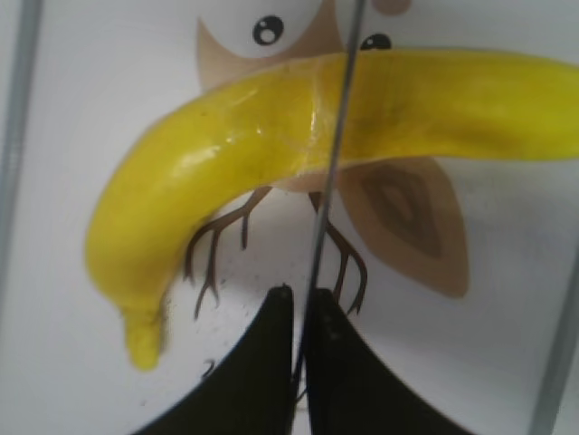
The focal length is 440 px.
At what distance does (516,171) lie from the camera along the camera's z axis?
16.0 cm

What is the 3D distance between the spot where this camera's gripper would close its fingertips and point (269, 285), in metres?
0.05

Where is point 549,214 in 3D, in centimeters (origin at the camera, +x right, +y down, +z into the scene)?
(9.3, 0.4, 16.2)

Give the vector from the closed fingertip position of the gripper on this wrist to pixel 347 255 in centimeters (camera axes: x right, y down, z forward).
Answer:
(1.9, -1.4, 4.5)

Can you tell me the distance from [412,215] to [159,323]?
101 mm

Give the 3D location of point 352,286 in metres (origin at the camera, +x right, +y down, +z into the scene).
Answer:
(0.023, 0.031, 0.167)

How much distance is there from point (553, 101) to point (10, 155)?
0.600 ft

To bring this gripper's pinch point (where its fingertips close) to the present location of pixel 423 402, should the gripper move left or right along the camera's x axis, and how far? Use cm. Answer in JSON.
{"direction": "right", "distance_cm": 1.8}

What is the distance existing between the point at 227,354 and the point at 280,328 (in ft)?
0.28

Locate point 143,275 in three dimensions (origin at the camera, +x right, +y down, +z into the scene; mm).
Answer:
(-48, 23, 145)

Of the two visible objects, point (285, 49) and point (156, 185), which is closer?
point (156, 185)

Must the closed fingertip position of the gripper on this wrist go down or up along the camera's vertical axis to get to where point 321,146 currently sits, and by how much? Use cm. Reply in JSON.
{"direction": "up", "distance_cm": 5.0}

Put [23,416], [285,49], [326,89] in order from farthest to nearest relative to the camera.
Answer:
[23,416], [285,49], [326,89]

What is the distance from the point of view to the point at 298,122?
129 millimetres

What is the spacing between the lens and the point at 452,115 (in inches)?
5.06

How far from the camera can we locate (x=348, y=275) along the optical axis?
16.6 centimetres

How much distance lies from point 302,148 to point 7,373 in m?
0.15

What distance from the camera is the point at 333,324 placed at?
9.6cm

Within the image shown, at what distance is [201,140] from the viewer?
130 millimetres

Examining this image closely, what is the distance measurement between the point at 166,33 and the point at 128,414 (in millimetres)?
146

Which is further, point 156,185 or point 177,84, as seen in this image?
point 177,84

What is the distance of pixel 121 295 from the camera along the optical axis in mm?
149

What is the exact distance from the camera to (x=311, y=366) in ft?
0.33

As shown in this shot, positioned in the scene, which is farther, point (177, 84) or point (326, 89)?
point (177, 84)

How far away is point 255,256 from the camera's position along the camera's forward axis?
0.17m

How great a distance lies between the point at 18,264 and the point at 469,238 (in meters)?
0.17

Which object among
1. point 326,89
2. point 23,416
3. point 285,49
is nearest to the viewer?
point 326,89
